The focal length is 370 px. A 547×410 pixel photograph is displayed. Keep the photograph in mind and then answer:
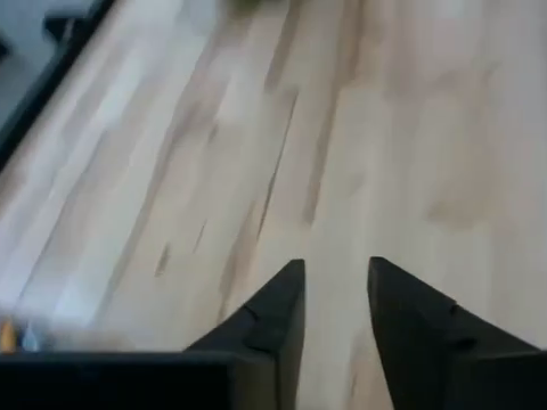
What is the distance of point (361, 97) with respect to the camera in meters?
0.350

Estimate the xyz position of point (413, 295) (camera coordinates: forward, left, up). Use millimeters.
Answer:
(77, -30, -20)

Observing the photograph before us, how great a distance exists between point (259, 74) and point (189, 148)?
115mm

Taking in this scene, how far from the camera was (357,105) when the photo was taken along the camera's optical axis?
0.348 meters

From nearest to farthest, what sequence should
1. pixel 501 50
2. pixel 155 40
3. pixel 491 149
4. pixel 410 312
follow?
pixel 410 312
pixel 491 149
pixel 501 50
pixel 155 40

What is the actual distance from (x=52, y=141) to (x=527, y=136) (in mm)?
509

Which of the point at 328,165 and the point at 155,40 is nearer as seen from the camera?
the point at 328,165

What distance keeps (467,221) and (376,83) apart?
0.549ft

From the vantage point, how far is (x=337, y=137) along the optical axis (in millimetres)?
335

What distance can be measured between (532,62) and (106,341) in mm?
433

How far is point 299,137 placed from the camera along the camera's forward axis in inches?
13.78

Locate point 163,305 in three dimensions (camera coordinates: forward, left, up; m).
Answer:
(0.305, 0.088, -0.082)

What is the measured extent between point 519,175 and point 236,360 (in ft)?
0.969

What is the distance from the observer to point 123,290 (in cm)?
32.5

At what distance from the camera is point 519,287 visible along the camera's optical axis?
22.5 centimetres

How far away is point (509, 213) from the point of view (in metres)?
0.251

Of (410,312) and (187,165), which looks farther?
(187,165)

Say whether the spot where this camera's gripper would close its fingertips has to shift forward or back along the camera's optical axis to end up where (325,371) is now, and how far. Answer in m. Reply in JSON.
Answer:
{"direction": "forward", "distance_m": 0.130}

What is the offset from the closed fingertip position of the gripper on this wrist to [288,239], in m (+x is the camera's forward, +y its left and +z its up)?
(0.190, 0.006, -0.008)

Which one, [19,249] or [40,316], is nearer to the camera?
[40,316]

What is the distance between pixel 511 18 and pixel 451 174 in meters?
0.192

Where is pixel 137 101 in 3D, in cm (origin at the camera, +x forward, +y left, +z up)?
(45.9, 16.3, 12.4)

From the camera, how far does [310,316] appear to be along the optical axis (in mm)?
260

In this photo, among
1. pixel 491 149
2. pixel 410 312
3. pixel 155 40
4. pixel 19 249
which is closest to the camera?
pixel 410 312

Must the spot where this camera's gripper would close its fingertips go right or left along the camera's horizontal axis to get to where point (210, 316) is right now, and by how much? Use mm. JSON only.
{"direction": "left", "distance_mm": 67}

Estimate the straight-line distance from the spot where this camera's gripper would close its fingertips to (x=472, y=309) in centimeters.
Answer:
17.0

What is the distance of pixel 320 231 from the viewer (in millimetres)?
292
